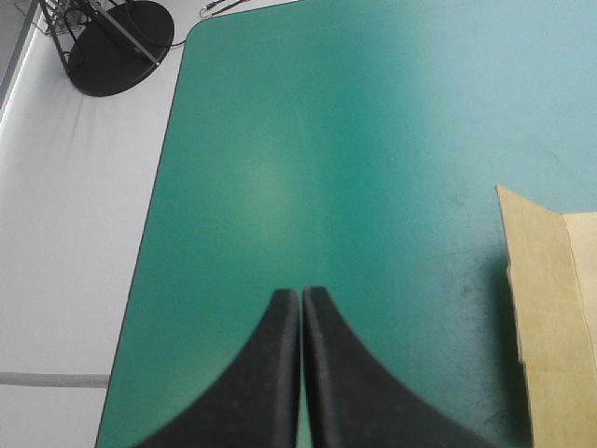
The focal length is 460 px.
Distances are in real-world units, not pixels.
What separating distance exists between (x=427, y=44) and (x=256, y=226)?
10.47 inches

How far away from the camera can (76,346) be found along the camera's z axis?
1367 mm

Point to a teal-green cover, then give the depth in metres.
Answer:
[326,140], 0.479 metres

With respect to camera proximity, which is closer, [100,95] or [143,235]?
[143,235]

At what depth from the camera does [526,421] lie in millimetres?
327

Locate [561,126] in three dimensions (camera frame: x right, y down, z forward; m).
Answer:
(0.235, -0.066, 0.412)

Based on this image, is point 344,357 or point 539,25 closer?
point 344,357

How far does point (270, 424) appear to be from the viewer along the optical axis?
63 millimetres

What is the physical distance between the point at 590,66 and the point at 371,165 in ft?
0.713

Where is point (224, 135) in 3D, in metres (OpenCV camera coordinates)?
(-0.080, -0.074, 0.522)

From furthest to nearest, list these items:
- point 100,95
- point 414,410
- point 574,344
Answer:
point 100,95 > point 574,344 > point 414,410

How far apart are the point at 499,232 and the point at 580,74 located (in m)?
0.175

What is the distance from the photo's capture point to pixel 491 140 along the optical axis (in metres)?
0.425

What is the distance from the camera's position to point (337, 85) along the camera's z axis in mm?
507

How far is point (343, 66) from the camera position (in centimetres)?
51.6

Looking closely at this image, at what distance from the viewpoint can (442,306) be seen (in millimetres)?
375

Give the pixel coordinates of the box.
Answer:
(546, 308)

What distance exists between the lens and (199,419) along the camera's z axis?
65 mm

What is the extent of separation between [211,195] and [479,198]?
265mm
